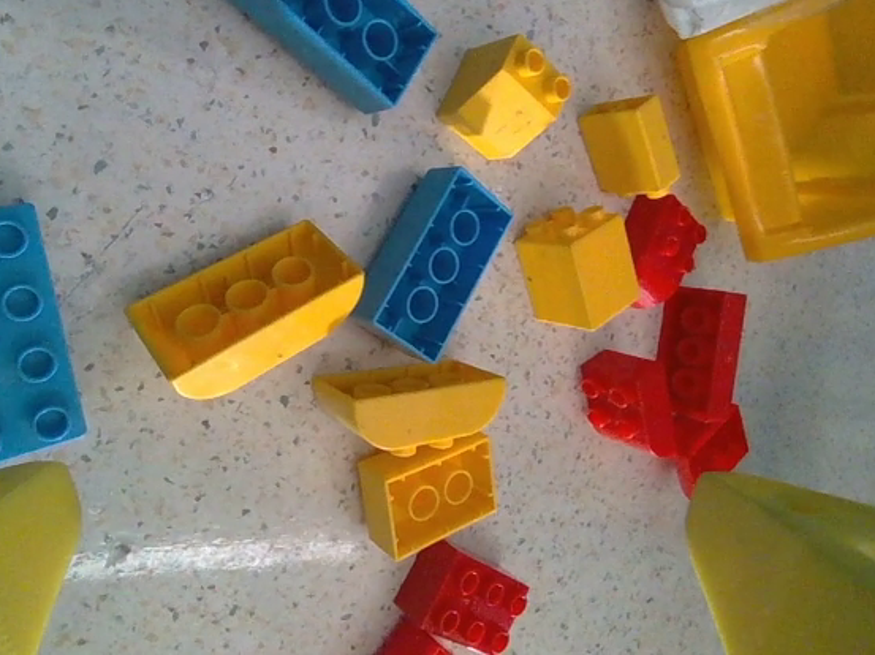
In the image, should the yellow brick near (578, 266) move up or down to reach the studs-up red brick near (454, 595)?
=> Down.
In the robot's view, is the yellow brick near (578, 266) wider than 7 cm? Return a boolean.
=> False
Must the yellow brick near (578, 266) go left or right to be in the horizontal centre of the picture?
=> Left.
